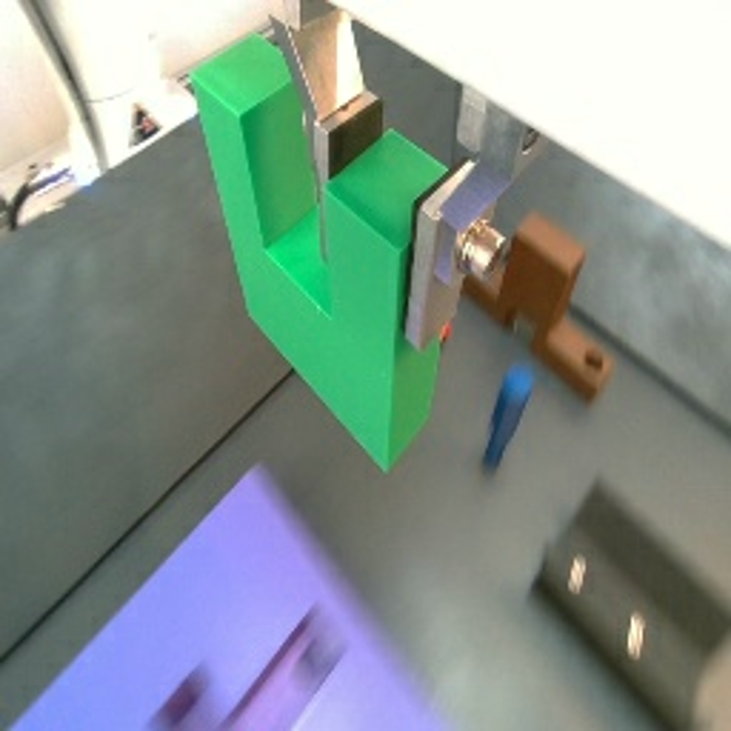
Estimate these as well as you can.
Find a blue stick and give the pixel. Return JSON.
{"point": [509, 415]}

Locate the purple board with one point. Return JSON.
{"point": [215, 615]}

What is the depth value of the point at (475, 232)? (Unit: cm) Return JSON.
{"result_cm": 11.7}

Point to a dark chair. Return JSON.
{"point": null}

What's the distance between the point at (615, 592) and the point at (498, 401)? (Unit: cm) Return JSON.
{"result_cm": 15.2}

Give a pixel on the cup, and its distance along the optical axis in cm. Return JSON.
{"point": null, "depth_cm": null}

